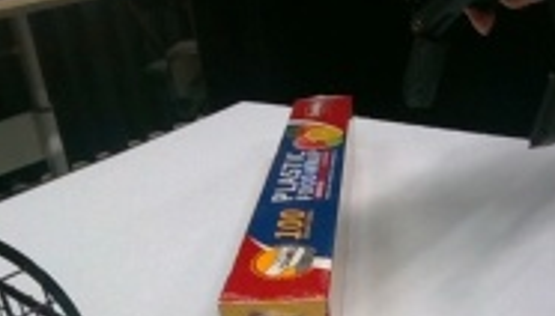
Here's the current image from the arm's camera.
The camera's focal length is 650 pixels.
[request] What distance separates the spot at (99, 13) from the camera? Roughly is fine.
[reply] 195 cm.
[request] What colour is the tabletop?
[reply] The tabletop is white.
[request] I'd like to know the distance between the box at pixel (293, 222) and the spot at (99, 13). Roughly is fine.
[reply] 173 cm.
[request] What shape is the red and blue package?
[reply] Long, narrow and rectangular
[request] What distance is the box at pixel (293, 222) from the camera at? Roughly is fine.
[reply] 37 cm.
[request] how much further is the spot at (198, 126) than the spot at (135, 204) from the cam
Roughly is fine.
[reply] 19 cm.
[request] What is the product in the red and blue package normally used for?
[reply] Wrapping and covering food
